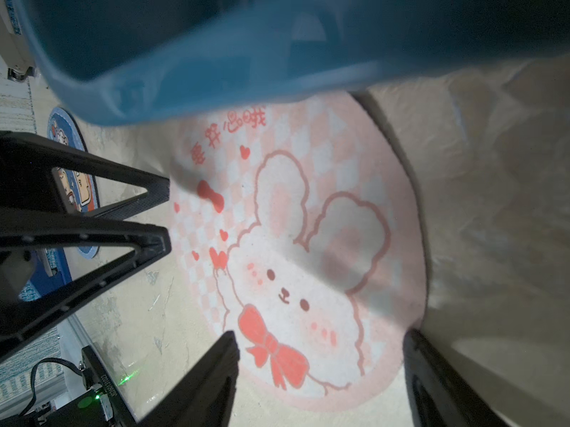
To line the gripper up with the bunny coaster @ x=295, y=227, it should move 1.3 centimetres left and 2.9 centimetres up.
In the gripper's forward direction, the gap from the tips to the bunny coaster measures 3.9 centimetres.
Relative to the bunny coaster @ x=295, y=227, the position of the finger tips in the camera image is lower.
